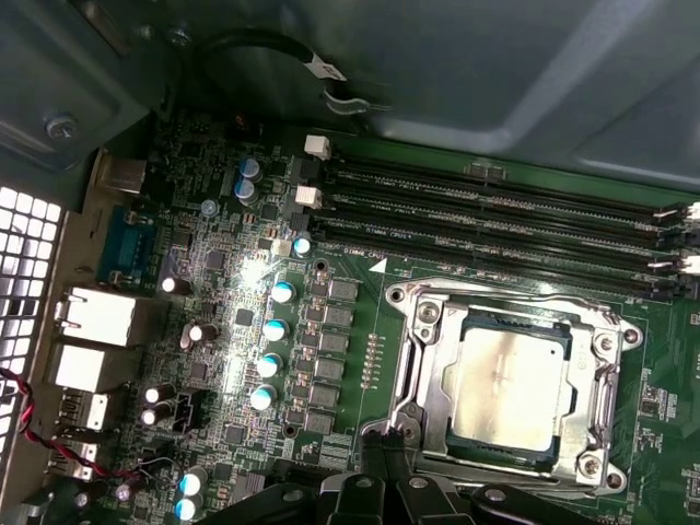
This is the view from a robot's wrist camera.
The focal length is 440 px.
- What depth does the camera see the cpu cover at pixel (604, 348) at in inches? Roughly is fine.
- 7 inches.
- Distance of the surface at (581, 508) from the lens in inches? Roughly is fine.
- About 6 inches.
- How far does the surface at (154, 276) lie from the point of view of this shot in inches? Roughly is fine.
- Somewhere near 7 inches.
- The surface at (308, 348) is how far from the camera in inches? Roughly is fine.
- Roughly 7 inches from the viewpoint.
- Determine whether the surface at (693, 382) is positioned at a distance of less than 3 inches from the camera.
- no
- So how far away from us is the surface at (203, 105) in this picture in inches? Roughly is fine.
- Estimated at 7 inches.
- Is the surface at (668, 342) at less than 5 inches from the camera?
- no
